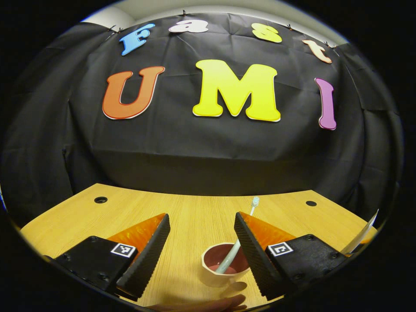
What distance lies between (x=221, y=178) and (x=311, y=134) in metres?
0.453

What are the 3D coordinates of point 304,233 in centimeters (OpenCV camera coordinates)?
(26.2, 23.0, 24.4)

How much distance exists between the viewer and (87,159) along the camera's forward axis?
46.8cm

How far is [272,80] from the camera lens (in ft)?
1.521

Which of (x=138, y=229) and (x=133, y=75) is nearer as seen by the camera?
(x=138, y=229)

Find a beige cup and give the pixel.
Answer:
[215,279]

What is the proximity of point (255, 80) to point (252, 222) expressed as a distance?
57.2cm

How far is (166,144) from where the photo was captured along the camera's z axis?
475 mm

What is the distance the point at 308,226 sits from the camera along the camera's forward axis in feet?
0.880

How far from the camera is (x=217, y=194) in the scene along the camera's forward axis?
1.688 ft

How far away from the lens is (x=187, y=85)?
46.8cm

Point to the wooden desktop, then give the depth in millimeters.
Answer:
[196, 207], 410 millimeters

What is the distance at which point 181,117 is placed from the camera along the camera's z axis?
47.6 cm

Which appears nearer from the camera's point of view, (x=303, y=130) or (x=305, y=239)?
(x=305, y=239)

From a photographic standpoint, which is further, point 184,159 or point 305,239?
point 184,159

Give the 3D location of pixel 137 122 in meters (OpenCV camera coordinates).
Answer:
(-0.267, -0.147, 0.463)

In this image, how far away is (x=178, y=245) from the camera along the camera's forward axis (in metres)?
0.235

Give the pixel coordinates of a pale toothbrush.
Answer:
(229, 258)

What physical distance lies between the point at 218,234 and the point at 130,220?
23.6cm

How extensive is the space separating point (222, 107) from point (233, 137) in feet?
0.430
